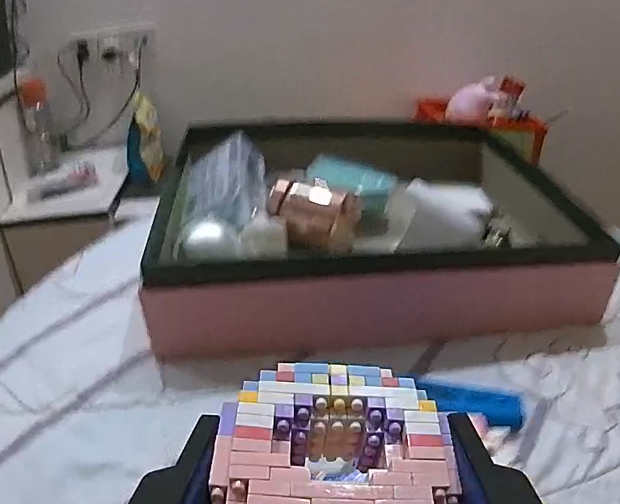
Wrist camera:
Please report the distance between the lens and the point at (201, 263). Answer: Around 23.6 cm
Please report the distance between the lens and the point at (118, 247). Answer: Around 35.8 cm
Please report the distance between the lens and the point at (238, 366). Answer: Around 25.6 cm
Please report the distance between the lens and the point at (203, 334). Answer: Around 25.4 cm
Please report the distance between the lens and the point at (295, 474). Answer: Around 8.6 cm
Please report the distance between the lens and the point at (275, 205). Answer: Around 33.2 cm
